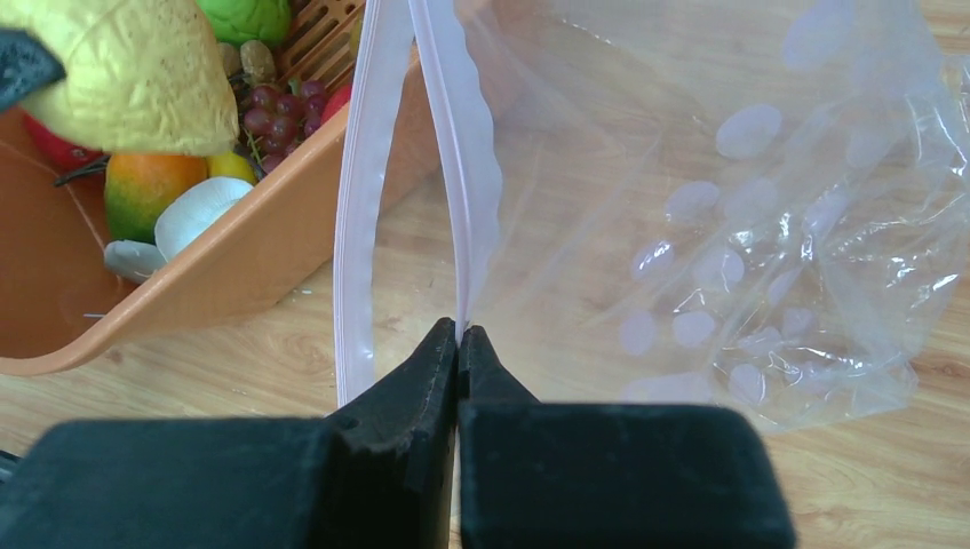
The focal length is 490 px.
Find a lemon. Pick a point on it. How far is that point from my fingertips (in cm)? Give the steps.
Where the fingertips would meet: pixel (460, 331), depth ≈ 14.9 cm
Lemon: pixel (227, 165), depth ≈ 34.2 cm
Ahead = object depth - fingertip depth = 34.2 - 14.9 = 19.3 cm
Right of the fingertips ≈ -17.1 cm
Down from the fingertips ≈ -9.3 cm
Distance = √(ahead² + right² + down²) = √(19.3² + (-17.1)² + (-9.3)²) = 27.4 cm
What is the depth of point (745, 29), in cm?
32.8
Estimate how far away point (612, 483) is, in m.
0.031
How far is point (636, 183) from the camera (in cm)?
33.8
